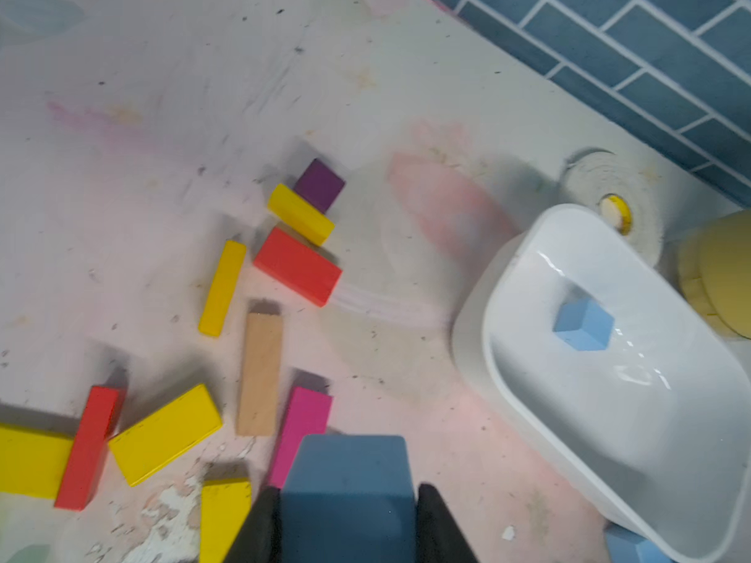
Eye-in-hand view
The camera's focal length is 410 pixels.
[request] If depth is the z coordinate along the optical axis, pointing away from the lens, is the depth of the blue block located at <585, 322> lower than that of the red block located at <86, 456>?
[reply] no
[request] If the red block located at <86, 456> slides left in the image, does the sideways gap between it and the blue block located at <585, 322> get smaller?
[reply] no
[request] If sunlight bounced off a mirror at the red block located at <86, 456> and landed on the blue block located at <585, 322>, which way in the frame would the reflected light travel, left or right?
[reply] right
[request] A rangefinder aimed at the blue block located at <585, 322> accidentally measured the red block located at <86, 456> instead. Is the resulting reading for the blue block located at <585, 322> too high or too low?
[reply] too low
